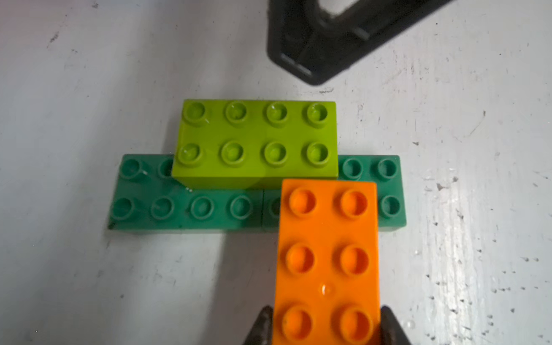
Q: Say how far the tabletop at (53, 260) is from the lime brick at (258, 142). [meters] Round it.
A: ~0.11 meters
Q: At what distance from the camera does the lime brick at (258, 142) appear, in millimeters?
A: Looks like 116 millimeters.
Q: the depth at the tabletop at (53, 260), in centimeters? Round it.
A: The camera is 15 centimeters from the tabletop at (53, 260).
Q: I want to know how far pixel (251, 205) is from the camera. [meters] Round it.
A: Approximately 0.12 meters.
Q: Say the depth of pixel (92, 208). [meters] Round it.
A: Maybe 0.16 meters.
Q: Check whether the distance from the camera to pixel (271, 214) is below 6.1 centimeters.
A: no
